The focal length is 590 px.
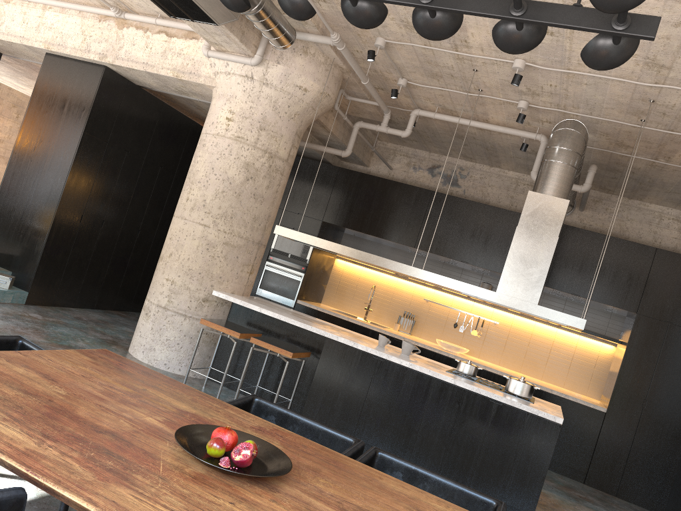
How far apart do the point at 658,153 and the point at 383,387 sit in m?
3.91

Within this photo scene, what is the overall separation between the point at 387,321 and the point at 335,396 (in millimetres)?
3882

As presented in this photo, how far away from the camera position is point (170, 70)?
6600 millimetres

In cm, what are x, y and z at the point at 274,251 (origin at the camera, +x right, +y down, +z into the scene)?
(-100, -6, 894)

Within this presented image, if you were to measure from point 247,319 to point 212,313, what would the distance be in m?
0.37

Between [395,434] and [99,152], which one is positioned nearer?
[395,434]

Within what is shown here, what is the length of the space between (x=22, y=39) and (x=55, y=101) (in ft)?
3.14

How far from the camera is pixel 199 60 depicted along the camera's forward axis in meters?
6.49

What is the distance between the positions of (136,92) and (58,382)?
6.11 metres

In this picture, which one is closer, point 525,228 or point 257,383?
point 525,228

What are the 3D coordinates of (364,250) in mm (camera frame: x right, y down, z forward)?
(393, -81, 9539)

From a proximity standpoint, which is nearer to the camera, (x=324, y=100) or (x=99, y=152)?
(x=324, y=100)

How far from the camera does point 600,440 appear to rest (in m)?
7.16

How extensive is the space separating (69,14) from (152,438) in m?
6.80

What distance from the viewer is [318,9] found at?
551 centimetres

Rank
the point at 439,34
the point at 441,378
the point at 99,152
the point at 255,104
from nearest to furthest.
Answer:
the point at 439,34
the point at 441,378
the point at 255,104
the point at 99,152

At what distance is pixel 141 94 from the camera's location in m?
7.75

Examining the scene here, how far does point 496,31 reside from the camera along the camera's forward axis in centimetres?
212

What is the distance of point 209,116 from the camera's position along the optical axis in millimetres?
6404

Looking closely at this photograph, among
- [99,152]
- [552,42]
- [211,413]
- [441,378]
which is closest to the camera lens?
[211,413]

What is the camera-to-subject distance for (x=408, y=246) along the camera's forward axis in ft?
27.3

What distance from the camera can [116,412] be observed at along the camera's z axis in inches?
87.7

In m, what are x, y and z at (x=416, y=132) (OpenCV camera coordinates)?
(1.10, -1.78, 8.52)
